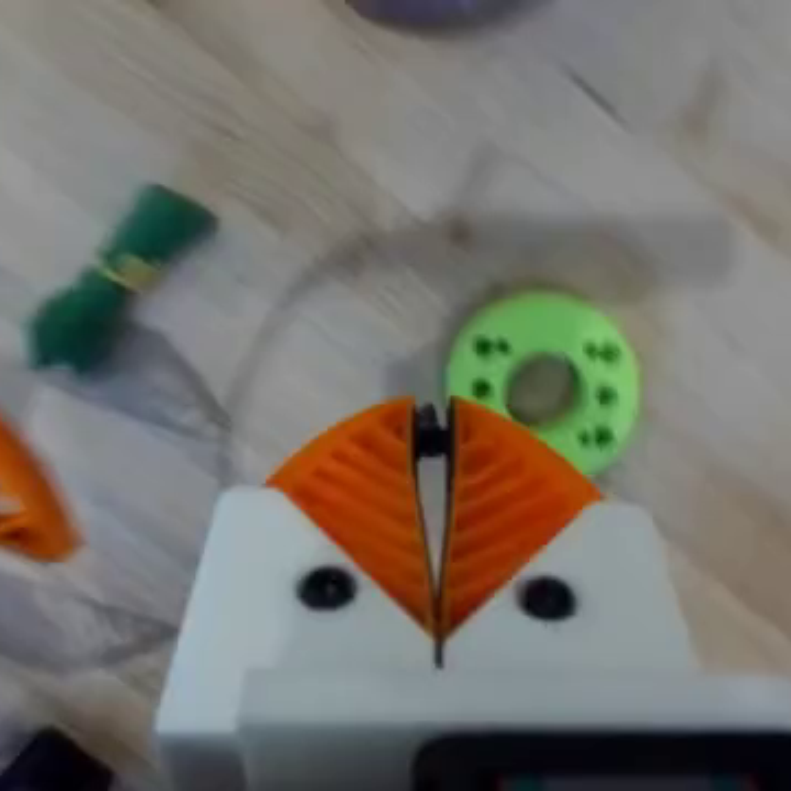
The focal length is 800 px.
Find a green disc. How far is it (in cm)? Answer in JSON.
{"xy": [546, 365], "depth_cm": 38.3}
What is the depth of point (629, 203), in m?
0.373
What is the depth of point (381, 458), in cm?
17.5
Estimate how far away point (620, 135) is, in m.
0.368
